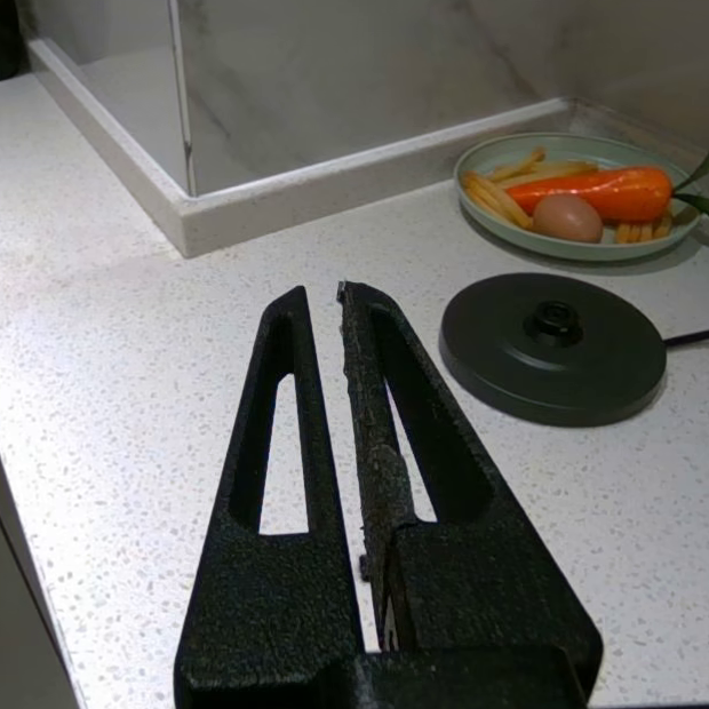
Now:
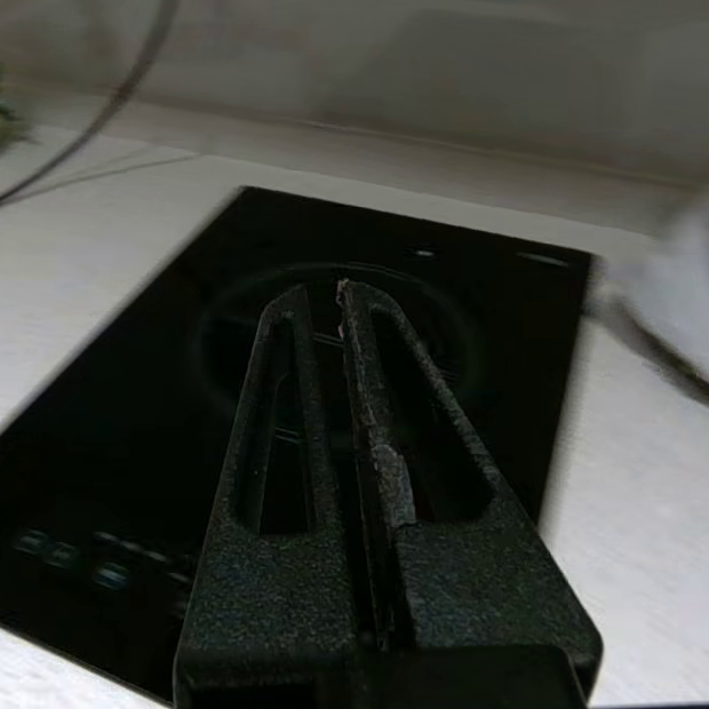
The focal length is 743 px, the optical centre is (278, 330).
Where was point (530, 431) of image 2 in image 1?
out of view
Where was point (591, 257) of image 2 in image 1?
out of view
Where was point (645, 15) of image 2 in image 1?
out of view
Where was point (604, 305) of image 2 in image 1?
out of view
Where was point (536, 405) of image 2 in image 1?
out of view
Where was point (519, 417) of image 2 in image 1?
out of view
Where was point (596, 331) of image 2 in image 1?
out of view
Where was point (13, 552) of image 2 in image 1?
out of view
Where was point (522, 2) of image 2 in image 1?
out of view
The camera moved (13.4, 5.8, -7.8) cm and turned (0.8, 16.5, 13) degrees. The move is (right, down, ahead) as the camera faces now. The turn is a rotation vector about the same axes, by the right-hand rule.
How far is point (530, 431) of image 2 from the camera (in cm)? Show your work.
Same point in image 1: out of view, so can't triangulate
Estimated depth: about 42.2 cm
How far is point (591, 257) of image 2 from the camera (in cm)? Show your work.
Same point in image 1: out of view, so can't triangulate
Estimated depth: about 55.6 cm
